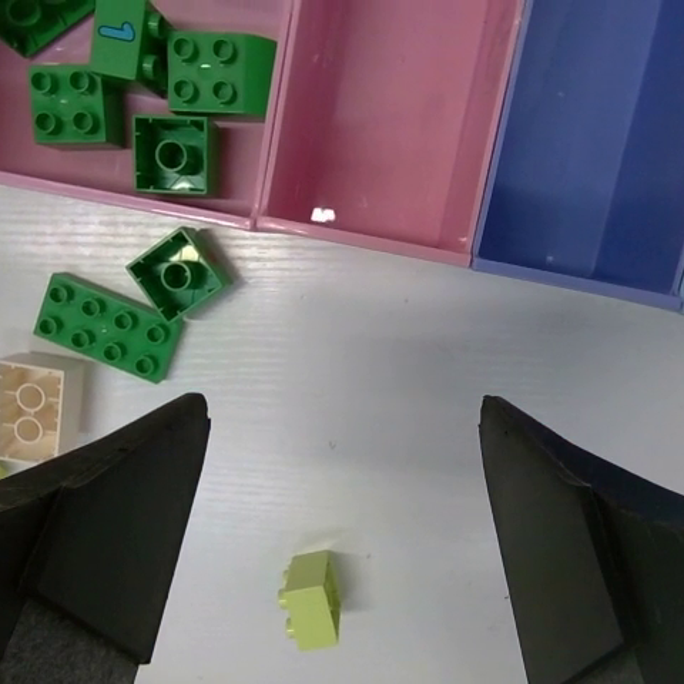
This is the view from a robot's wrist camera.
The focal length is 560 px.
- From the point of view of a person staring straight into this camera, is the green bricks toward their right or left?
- right
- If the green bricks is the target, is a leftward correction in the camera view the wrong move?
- no
